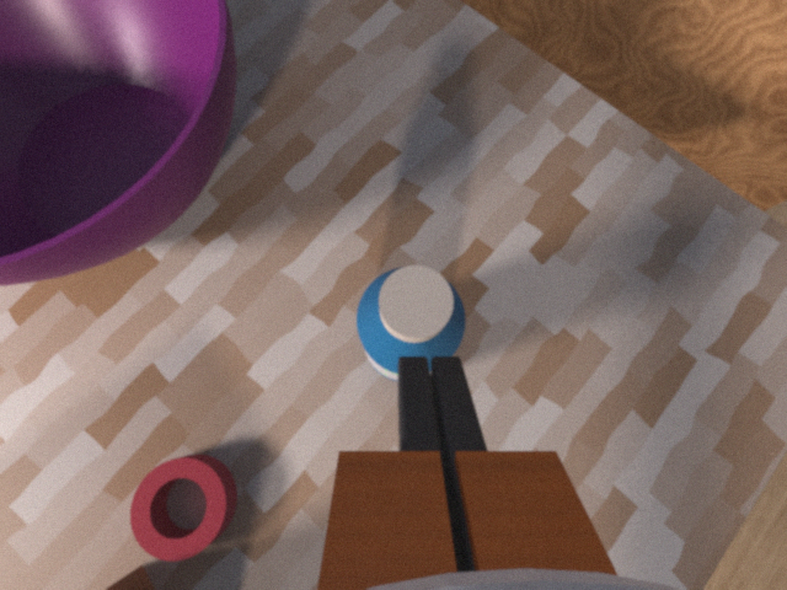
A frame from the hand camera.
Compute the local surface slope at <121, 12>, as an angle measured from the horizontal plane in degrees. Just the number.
56

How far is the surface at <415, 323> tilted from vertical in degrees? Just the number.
90

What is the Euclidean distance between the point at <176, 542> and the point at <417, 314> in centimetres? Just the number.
19.8

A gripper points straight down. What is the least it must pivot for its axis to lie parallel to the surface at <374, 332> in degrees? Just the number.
30

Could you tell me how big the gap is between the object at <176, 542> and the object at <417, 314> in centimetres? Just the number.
10.9

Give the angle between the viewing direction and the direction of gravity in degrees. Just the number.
14

